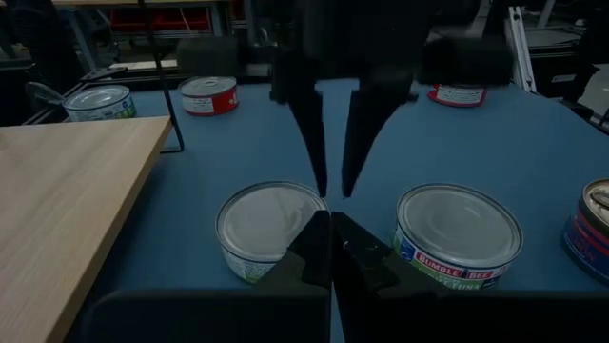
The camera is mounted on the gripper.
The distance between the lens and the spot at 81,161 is 281 millimetres.
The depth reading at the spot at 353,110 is 197 millimetres.
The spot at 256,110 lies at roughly 461 millimetres from the camera.
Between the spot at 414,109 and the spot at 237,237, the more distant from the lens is the spot at 414,109.
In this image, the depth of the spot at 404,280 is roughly 61 millimetres.
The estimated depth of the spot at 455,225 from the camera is 227 millimetres.
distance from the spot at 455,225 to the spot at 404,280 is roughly 190 millimetres
